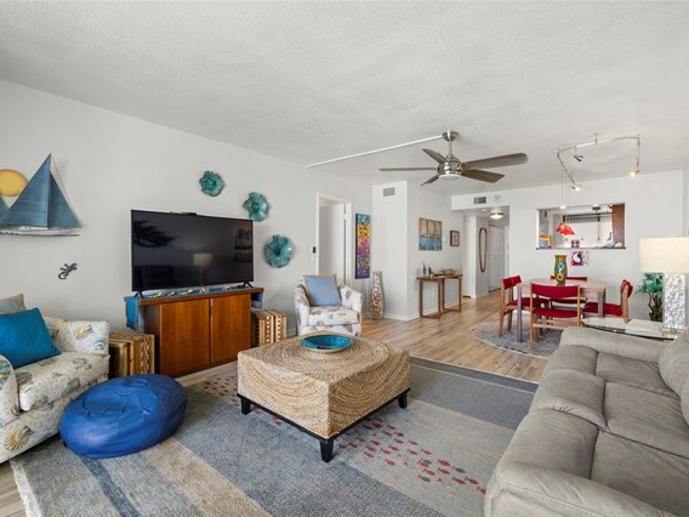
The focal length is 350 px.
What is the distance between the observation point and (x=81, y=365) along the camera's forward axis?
231cm

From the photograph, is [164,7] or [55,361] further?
[55,361]

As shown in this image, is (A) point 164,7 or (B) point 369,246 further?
(B) point 369,246

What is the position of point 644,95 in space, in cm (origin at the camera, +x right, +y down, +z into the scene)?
(238, -129, 276)

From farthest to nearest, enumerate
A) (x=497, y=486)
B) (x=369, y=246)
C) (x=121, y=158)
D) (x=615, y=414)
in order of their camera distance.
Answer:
1. (x=369, y=246)
2. (x=121, y=158)
3. (x=615, y=414)
4. (x=497, y=486)

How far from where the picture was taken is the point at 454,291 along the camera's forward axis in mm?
7500

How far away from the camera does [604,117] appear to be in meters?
3.20

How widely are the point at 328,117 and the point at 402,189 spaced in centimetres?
303

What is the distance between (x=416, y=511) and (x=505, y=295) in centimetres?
376

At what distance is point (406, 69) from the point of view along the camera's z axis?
2.42 meters

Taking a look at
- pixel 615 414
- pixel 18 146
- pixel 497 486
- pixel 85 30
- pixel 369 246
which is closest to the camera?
pixel 497 486

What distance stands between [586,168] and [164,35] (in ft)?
18.1

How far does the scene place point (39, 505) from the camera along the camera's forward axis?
1652 millimetres

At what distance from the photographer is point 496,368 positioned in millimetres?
3576

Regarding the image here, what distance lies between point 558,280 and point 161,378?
15.4ft

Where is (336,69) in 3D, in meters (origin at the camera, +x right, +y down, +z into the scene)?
(-0.05, -1.31, 2.43)

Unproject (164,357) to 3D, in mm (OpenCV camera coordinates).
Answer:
(-1641, 901, 3176)

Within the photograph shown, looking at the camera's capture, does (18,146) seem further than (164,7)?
Yes

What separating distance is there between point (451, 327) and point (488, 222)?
5.07m

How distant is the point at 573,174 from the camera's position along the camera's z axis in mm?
5511

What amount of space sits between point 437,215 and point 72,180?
5858 mm

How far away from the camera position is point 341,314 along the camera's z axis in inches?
165

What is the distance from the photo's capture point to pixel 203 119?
3.39 meters
